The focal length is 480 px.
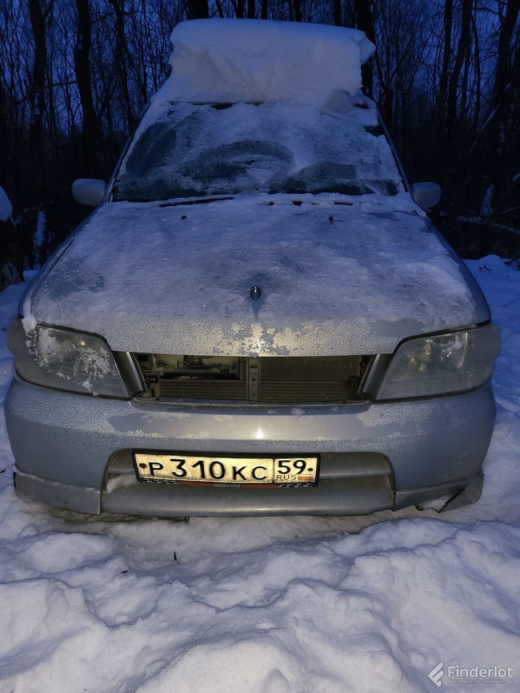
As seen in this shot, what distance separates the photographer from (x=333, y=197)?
6.91ft

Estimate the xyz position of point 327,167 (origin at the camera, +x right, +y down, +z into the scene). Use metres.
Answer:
(0.32, -0.85, 2.29)

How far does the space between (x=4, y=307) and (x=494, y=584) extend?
13.7ft

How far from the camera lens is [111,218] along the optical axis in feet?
6.63

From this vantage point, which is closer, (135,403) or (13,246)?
(135,403)

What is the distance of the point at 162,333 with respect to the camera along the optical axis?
137 cm

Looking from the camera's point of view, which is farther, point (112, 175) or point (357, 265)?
point (112, 175)

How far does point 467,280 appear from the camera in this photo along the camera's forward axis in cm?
162

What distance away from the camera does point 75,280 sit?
5.17 feet

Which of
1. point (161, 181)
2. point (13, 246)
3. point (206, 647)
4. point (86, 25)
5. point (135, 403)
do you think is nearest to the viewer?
point (206, 647)

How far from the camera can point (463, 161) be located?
13203 mm

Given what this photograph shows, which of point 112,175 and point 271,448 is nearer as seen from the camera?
point 271,448

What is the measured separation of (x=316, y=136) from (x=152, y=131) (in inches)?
33.9

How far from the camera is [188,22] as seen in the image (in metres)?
2.73

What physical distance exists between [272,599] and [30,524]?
88cm

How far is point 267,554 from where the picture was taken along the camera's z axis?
150 cm

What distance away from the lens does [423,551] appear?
4.77 feet

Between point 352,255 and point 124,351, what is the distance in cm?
82

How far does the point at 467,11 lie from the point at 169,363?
13.9 metres

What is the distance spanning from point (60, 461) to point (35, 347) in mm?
353

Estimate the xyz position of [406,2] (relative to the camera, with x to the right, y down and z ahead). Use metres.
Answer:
(5.36, -12.56, 17.64)

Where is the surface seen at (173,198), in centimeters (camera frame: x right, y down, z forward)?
(-39, -66, 216)

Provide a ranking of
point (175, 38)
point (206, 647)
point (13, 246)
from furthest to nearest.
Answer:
point (13, 246), point (175, 38), point (206, 647)
